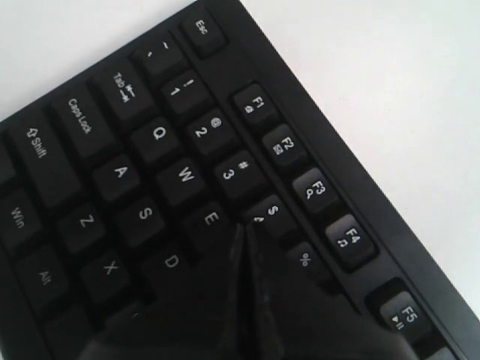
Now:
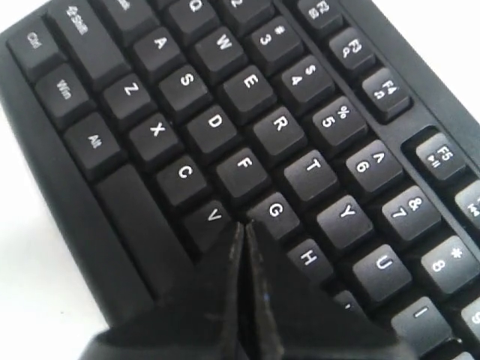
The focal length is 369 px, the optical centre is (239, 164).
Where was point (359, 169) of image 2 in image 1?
hidden
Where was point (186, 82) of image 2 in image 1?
[144, 217]
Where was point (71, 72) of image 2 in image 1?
[27, 199]
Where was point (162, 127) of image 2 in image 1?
[116, 266]
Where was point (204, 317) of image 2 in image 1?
on the gripper
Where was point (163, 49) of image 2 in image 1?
[123, 179]
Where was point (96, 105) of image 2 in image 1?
[50, 236]
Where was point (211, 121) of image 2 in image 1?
[168, 262]
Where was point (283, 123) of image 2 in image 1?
hidden
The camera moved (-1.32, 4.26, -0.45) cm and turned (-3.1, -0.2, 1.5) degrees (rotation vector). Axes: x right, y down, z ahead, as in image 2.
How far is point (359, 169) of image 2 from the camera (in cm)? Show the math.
Same point in image 1: hidden, so can't triangulate
Depth ≈ 12.5 cm
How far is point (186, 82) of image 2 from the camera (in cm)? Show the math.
Same point in image 1: (144, 217)
Lens distortion: small
With the camera's turn undone = (144, 217) rotated by (3.1, 0.2, -1.5) degrees = (147, 199)
Shift in y = 199 - 82 = 117 px
Pixels from centre = 199 - 164 = 35 px
Depth = (focal length · move down - pixels from centre · move ahead) / shift = (369 · 4.26 - 35 · (-0.45)) / 117 = (1571.94 - (-15.75)) / 117 = 1587.69 / 117 = 13.6 cm
